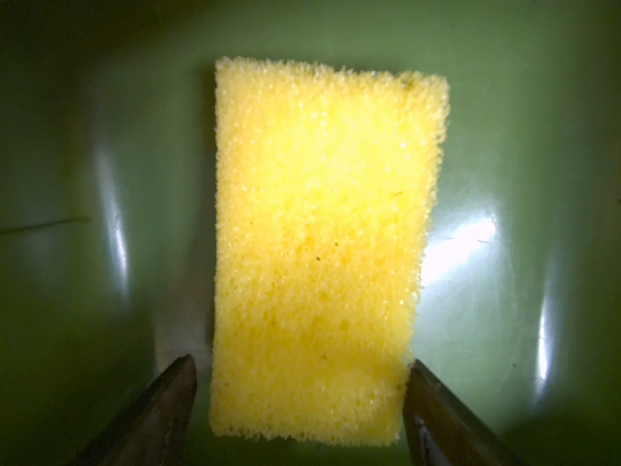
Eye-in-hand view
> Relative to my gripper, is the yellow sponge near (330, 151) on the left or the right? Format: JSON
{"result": "right"}
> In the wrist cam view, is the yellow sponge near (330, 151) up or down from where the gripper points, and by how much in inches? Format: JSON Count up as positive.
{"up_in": 2.8}
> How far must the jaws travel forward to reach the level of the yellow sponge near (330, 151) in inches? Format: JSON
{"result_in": 0.6}
